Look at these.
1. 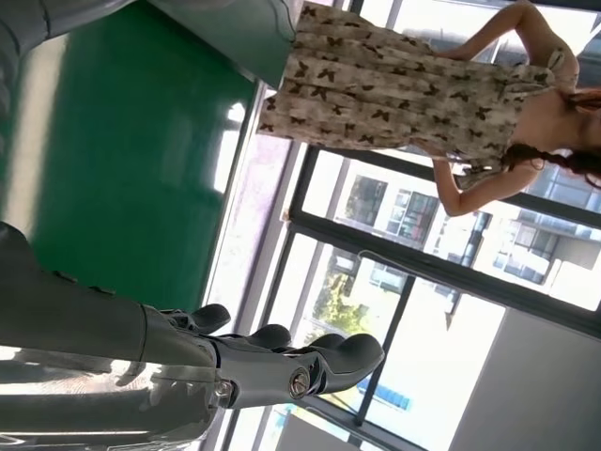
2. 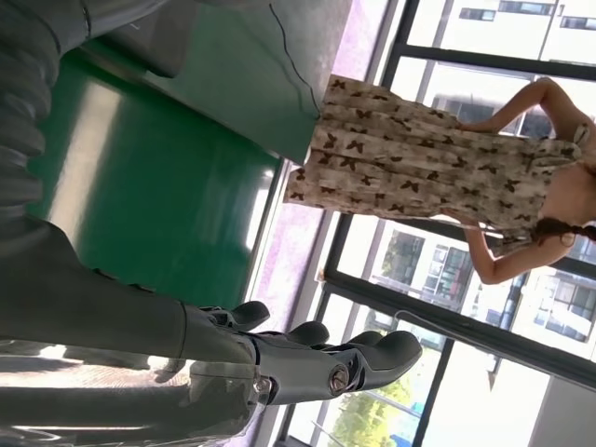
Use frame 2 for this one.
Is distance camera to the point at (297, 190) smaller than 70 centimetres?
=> No
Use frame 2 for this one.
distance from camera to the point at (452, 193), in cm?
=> 107.1 centimetres, roughly.
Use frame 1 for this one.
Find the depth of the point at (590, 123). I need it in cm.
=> 101.3 centimetres or so.
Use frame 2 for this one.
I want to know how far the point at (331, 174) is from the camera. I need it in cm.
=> That's 116.0 centimetres.
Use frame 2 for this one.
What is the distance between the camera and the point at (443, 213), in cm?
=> I'd estimate 111.3 centimetres.
